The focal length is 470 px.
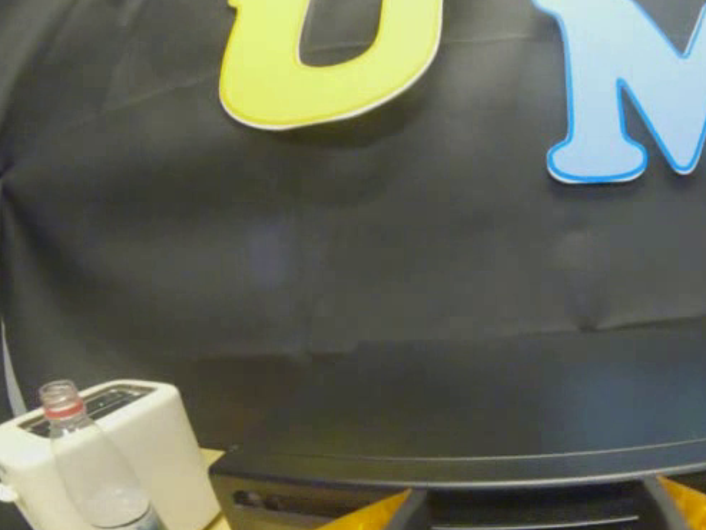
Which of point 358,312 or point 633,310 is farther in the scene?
point 358,312

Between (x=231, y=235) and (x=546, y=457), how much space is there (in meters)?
0.491

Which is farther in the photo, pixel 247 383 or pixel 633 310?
pixel 247 383

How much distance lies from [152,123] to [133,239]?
0.615 feet

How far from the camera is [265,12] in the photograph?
0.578 m

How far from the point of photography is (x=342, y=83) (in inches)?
20.58

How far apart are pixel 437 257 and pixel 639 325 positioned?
24.3 centimetres

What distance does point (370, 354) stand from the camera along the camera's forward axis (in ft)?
1.184

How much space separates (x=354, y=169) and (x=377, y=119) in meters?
0.073

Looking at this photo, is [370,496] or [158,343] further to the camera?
[158,343]

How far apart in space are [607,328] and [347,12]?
571 millimetres

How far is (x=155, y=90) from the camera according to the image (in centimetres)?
62.2

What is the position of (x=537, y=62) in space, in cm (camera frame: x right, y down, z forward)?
(19.8, -28.2, 47.0)

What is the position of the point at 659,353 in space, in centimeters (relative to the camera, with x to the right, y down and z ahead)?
(20.1, 6.8, 25.0)

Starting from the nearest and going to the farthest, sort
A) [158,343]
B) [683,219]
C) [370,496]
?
[370,496]
[683,219]
[158,343]

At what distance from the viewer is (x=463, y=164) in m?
0.493

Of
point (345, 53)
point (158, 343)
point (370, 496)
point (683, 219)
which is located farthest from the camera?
point (158, 343)

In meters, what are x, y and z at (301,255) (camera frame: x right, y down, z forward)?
(-0.062, -0.013, 0.546)

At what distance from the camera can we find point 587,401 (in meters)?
0.199

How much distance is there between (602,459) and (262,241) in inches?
18.83

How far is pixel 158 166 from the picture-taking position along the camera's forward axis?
1.980ft

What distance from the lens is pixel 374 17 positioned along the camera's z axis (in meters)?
0.530

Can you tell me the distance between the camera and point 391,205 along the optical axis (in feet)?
1.693
